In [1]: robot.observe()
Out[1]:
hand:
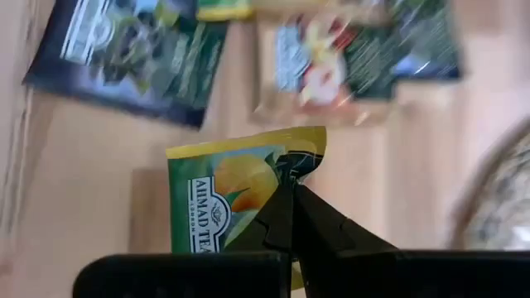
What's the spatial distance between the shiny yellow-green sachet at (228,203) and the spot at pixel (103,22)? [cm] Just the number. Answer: 10.0
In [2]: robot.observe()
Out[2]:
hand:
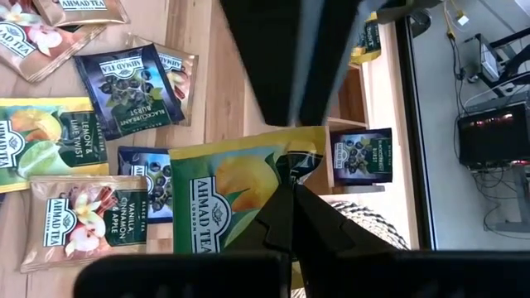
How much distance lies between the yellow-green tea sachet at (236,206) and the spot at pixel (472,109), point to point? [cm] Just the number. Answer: 317.9
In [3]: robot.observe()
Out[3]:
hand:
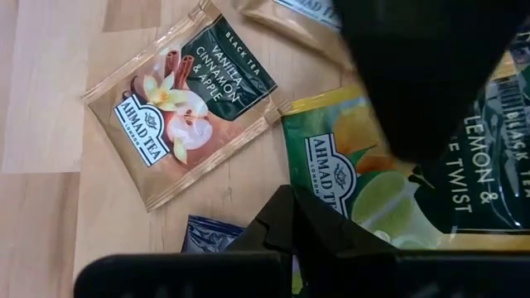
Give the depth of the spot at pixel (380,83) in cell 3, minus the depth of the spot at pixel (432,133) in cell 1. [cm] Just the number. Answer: -6.2
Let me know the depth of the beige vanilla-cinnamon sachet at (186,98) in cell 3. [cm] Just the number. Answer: 10.7
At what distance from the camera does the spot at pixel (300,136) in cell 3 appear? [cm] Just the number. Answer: 9.9
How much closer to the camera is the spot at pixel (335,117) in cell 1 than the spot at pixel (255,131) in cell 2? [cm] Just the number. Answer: 15.4
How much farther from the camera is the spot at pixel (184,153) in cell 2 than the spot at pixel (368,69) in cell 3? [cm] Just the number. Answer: 2.5
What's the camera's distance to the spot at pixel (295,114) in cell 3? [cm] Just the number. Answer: 10.1
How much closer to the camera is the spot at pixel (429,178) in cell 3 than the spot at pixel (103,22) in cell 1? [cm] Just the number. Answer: 3.0
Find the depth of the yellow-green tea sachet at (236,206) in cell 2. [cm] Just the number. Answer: 10.9
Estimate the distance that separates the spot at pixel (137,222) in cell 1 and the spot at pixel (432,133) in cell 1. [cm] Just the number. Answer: 16.6
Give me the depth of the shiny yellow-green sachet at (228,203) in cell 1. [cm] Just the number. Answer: 10.9
